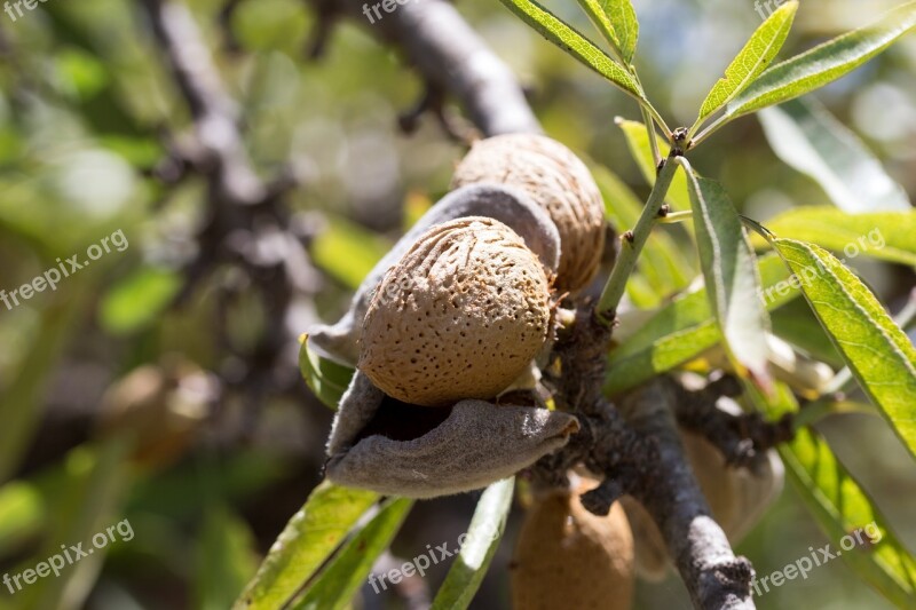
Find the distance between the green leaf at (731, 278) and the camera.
174 mm
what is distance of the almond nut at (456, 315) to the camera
193 mm
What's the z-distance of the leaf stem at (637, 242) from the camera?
194 mm
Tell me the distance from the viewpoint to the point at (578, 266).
225 mm
